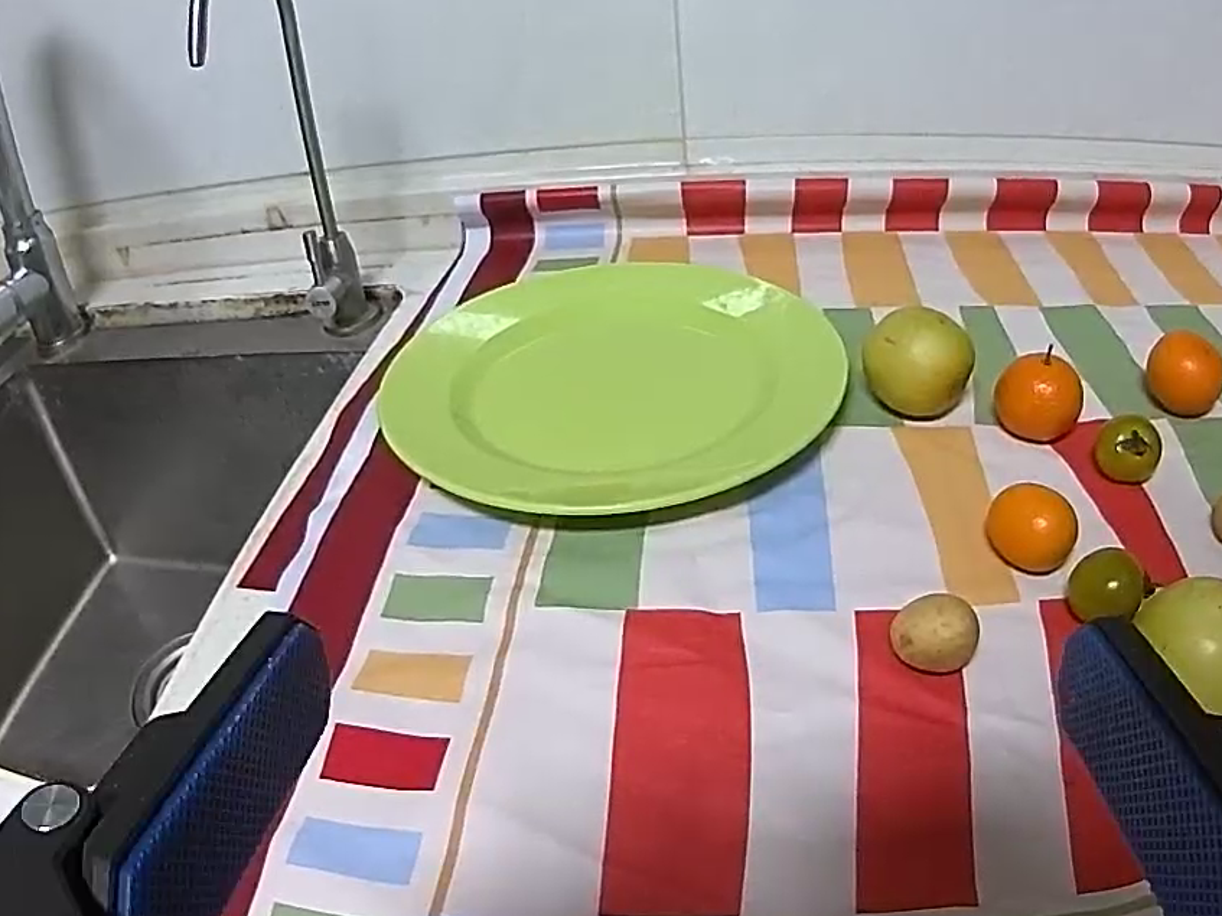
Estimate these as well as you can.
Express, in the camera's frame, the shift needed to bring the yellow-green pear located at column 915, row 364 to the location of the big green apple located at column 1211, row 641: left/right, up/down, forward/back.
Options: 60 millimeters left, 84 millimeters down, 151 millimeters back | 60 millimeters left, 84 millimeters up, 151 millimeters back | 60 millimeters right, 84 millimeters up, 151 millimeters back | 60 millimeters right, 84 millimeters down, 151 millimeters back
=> 60 millimeters right, 84 millimeters down, 151 millimeters back
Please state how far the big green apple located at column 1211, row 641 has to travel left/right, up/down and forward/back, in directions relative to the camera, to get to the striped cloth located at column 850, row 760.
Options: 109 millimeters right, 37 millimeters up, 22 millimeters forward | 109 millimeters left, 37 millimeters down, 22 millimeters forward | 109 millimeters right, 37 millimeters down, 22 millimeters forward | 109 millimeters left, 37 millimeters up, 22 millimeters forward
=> 109 millimeters left, 37 millimeters down, 22 millimeters forward
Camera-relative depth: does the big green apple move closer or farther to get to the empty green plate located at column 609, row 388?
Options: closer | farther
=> farther
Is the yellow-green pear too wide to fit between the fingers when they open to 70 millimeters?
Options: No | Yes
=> No
